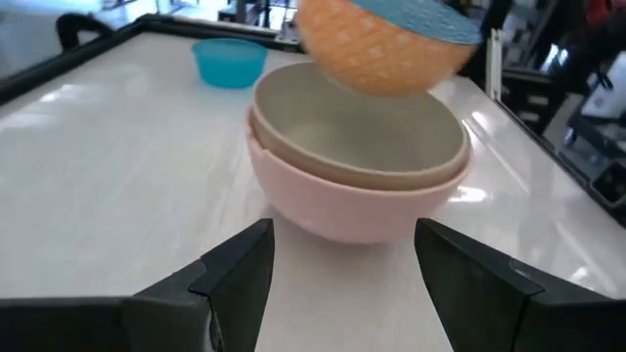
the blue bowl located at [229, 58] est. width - 10.3 centimeters
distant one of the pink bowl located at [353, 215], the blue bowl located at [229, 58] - The blue bowl
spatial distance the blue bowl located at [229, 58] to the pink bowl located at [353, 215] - 38.6 centimeters
